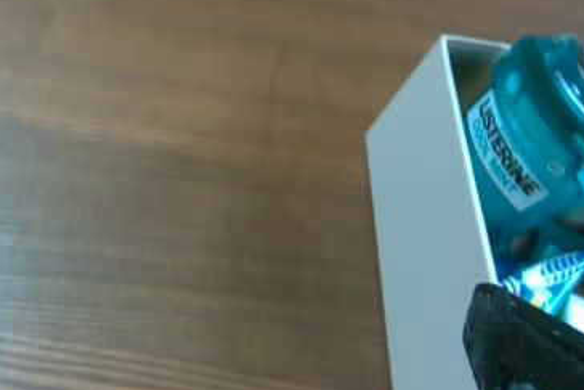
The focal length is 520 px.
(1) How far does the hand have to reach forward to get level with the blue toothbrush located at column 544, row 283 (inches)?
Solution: 5.5
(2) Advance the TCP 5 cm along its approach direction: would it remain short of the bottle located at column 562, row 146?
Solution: yes
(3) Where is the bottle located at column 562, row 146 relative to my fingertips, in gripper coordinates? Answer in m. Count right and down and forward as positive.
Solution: (0.144, 0.031, 0.119)
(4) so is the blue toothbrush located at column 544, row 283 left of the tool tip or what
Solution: no
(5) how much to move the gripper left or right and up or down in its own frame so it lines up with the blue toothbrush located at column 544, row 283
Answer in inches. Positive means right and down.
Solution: (6.8, 4.9)
